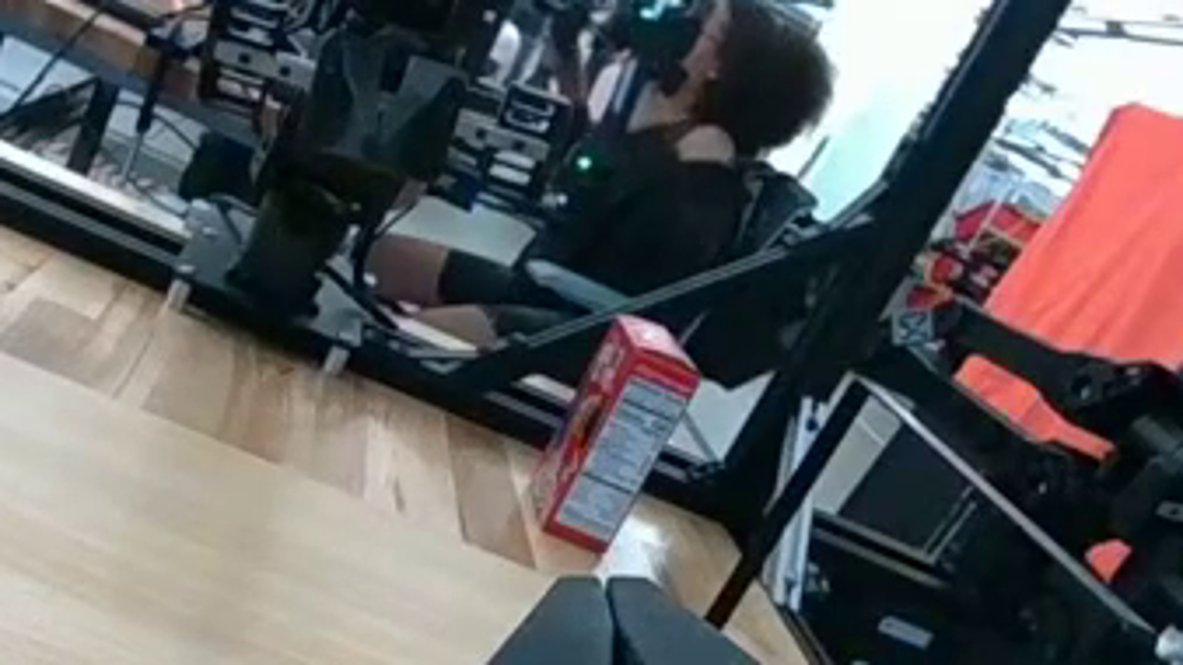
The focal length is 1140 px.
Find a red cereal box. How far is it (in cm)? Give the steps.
Position in the image: (638, 379)
Endpoints: (572, 413), (656, 457)
Apparent size = sqrt((656 - 572)^2 + (457 - 413)^2) = 95 px
Real size: about 5.6 cm
Depth = focal length * real size / apparent size = 1140 * 5.6 / 95 = 67.2 cm
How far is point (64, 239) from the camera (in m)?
0.72
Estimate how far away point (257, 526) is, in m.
0.42
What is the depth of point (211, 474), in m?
0.44
